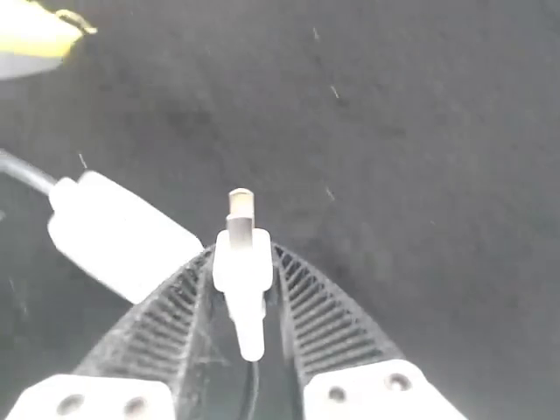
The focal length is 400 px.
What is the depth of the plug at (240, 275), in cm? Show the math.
True size ≈ 1.8 cm
Edge pixels: (213, 275), (272, 275)
Size in the image = 272 − 213 = 59 px
Depth = focal length × true size / size in the image = 400 × 1.8 / 59 = 12.2 cm
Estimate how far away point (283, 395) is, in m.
0.165
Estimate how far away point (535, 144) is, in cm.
19.7
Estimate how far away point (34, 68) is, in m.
0.093
